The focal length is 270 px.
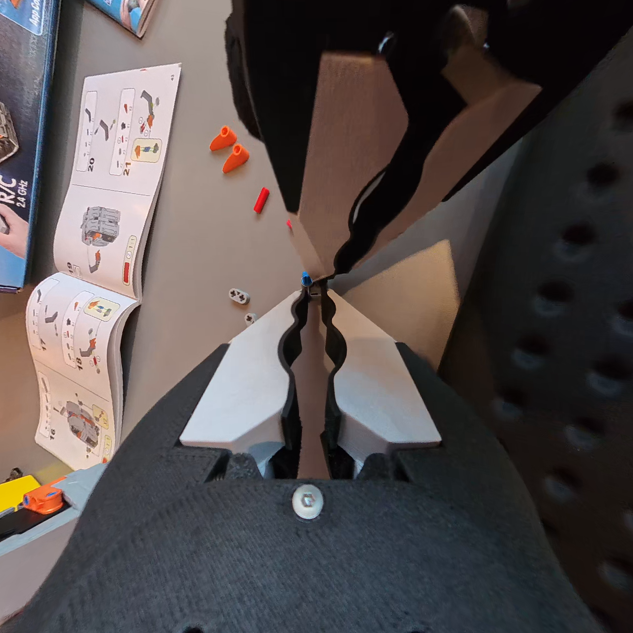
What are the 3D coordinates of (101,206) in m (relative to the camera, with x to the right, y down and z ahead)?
(-0.188, -0.096, 0.232)

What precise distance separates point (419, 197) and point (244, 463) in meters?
0.098

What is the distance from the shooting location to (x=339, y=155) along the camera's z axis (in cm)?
6.8

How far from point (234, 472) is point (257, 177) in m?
0.174

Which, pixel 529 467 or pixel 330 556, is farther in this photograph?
pixel 529 467

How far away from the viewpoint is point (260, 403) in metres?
0.074

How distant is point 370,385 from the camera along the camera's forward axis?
0.079 meters

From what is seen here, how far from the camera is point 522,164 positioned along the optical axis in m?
0.109

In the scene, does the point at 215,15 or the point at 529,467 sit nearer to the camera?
the point at 529,467

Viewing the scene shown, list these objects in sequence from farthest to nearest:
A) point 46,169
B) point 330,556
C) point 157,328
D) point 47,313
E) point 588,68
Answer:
point 46,169 > point 47,313 > point 157,328 > point 588,68 > point 330,556

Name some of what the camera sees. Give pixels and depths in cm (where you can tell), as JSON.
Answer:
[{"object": "blue pin", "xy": [306, 279]}, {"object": "open instruction booklet", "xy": [102, 205], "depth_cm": 23.1}, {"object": "dark perforated panel", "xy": [565, 308], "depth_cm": 9.9}, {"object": "red pin", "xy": [261, 200], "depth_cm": 17.0}, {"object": "parts tray", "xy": [37, 534], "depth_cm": 11.6}]

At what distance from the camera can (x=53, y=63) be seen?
25.7 cm

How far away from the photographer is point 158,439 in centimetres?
6.5

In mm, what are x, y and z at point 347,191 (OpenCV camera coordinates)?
(9, -38, 80)

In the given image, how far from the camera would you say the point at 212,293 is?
19.2 centimetres

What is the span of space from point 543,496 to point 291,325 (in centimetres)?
11.7

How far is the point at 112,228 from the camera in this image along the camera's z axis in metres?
0.222

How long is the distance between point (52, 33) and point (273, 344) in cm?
37.1
